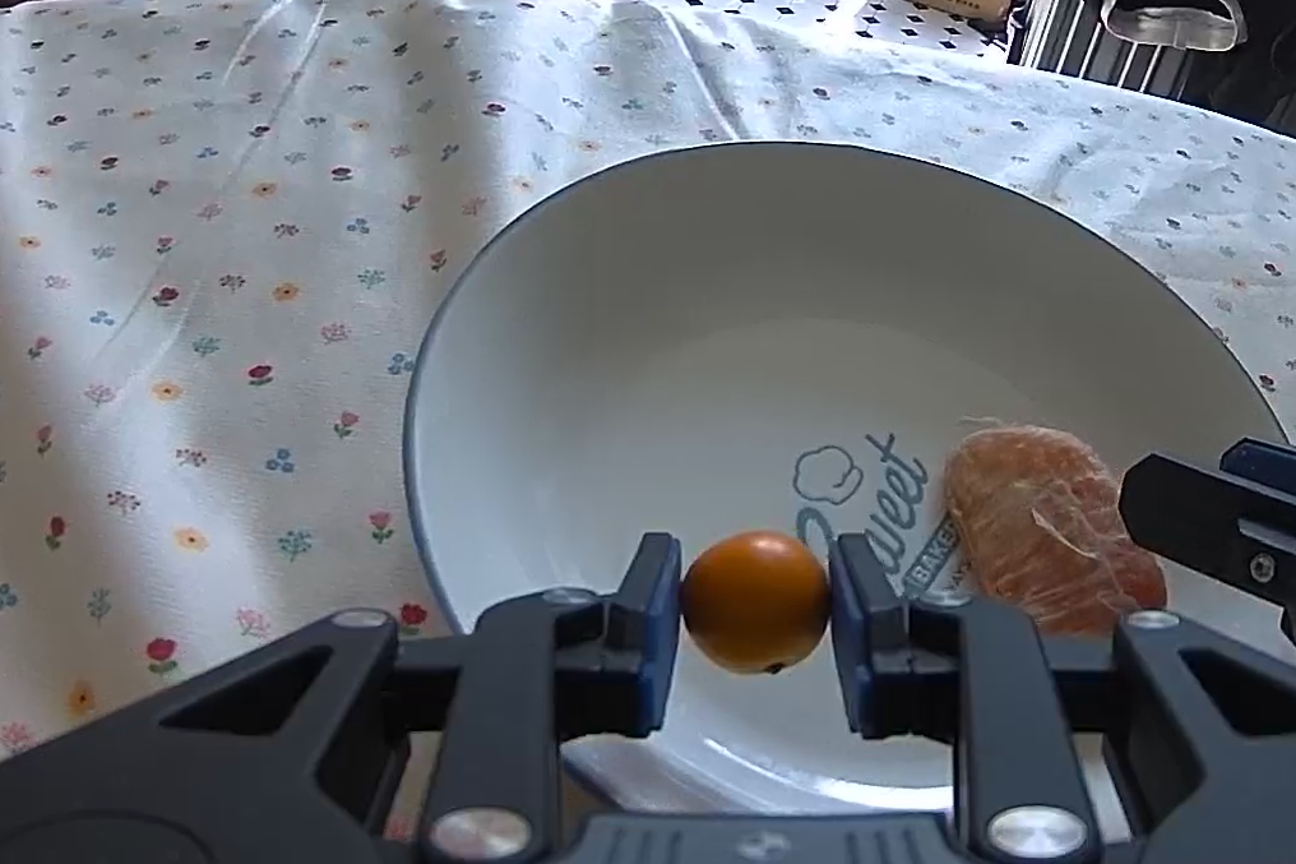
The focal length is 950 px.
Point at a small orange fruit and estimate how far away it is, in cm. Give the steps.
Position in the image: (753, 599)
Edge pixels: (755, 531), (755, 671)
Size in pixels = 671 − 531 = 140 px
Real size ≈ 2.1 cm
Depth = focal length × real size ÷ size in pixels = 950 × 2.1 ÷ 140 = 14.2 cm
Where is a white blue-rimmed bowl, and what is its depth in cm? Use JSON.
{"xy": [703, 346], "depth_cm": 24.0}
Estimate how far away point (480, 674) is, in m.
0.081
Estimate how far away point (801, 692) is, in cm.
18.3
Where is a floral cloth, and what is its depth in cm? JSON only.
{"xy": [86, 335], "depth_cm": 20.4}
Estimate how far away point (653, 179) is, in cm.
24.4
